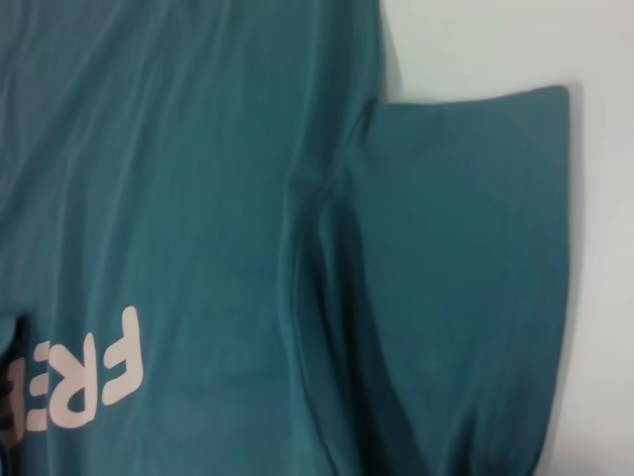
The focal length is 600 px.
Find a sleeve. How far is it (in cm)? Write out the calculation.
Position in the image: (450, 192)
Endpoints: (353, 281), (567, 281)
Size in pixels = 567 − 353 = 214 px
Actual size ≈ 7.9 cm
Depth = focal length × actual size ÷ size in pixels = 600 × 7.9 ÷ 214 = 22.1 cm
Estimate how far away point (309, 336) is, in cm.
23.9
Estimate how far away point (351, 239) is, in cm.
24.6
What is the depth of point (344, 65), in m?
0.276
